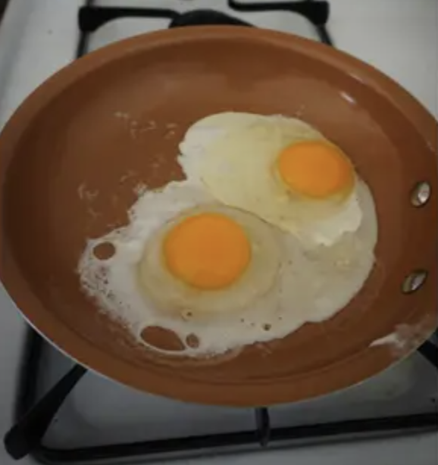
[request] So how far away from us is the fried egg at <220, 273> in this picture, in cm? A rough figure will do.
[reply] 61 cm
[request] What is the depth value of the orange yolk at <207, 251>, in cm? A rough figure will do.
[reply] 62 cm
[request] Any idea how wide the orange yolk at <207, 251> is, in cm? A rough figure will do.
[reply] 4 cm
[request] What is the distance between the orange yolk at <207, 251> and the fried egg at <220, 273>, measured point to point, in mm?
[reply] 13 mm
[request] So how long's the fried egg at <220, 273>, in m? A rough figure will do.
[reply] 0.14 m
